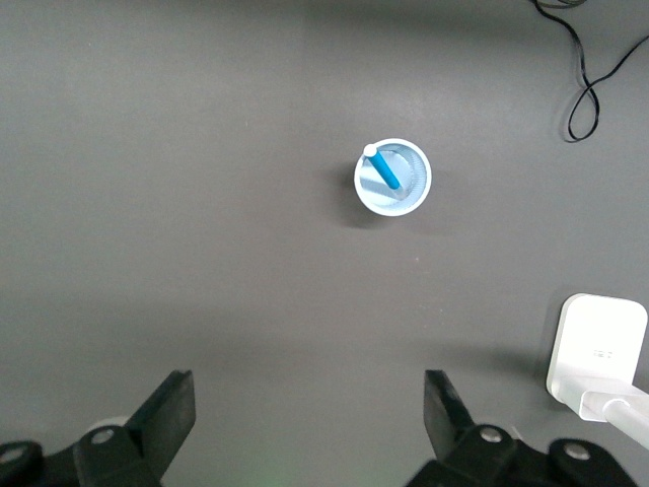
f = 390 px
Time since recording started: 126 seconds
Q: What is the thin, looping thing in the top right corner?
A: a black cable
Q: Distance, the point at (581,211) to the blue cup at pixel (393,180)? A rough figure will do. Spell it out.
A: Eleven inches
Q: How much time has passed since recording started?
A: 126 seconds
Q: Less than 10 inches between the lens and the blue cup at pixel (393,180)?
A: No
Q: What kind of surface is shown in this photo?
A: It is a plain, smooth grey surface.
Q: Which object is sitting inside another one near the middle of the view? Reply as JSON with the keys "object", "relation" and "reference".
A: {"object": "blue and white marker-like stick", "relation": "in", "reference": "round cup"}
